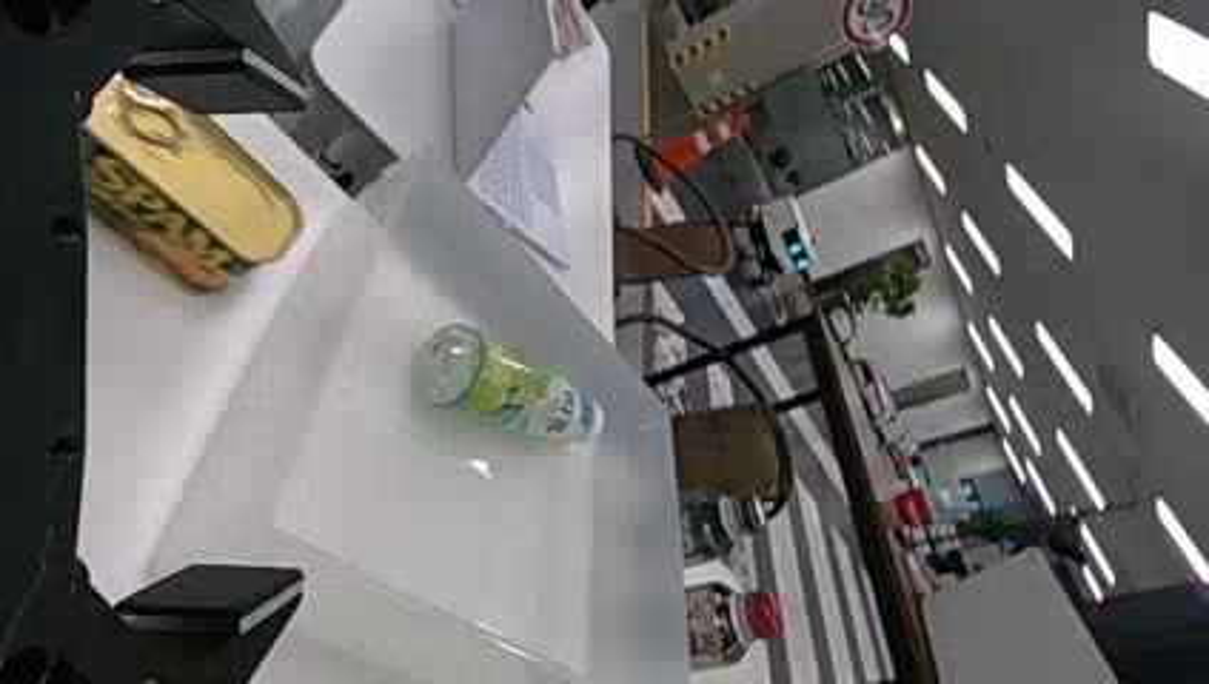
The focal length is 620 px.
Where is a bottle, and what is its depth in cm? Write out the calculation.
Pixel: (719, 520)
Edge pixels: (724, 497), (724, 554)
Size in the image = 554 − 497 = 57 px
Actual size ≈ 5.0 cm
Distance from the camera = focal length × actual size ÷ size in the image = 620 × 5.0 ÷ 57 = 54.4 cm
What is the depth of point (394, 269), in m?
0.448
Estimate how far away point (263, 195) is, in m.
0.312
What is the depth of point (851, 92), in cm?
883.2
